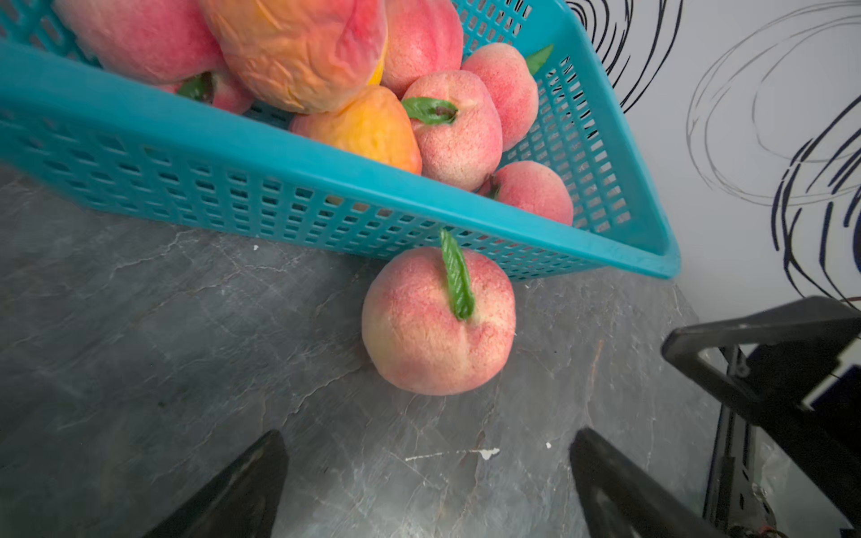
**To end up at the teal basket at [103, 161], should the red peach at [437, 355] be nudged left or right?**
Left.

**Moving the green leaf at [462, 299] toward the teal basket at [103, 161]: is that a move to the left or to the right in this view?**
Left.

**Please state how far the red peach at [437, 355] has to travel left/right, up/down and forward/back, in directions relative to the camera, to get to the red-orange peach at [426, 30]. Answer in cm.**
Left: 0.5cm, up: 19.3cm, forward: 8.3cm.

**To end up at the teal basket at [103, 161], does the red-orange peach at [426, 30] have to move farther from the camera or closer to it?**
Closer.

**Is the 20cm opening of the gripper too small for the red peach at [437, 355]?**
No.

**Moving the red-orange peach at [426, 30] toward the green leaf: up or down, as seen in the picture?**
Down.

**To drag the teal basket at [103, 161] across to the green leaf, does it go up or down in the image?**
Down.

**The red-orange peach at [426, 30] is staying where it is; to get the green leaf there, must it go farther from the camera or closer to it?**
Farther.

